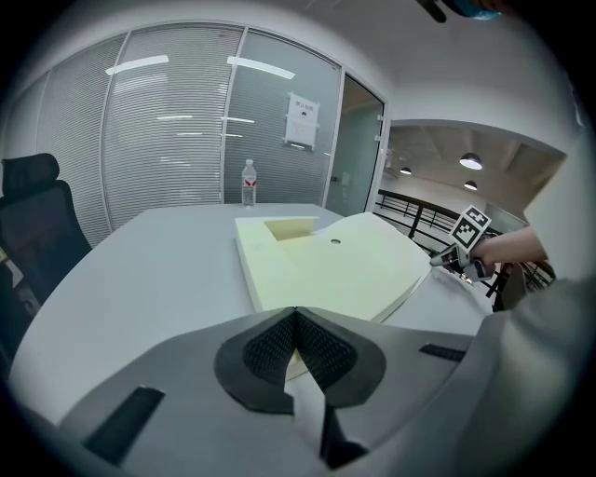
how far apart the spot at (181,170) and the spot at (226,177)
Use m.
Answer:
My estimate is 0.373m.
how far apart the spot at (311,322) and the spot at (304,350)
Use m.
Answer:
My estimate is 0.030m.
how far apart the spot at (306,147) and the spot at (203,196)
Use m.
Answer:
My estimate is 1.054m.
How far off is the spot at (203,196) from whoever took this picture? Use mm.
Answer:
1011mm or so.
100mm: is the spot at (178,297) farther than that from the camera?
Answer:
Yes
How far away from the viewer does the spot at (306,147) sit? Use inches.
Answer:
Looks like 48.6in.
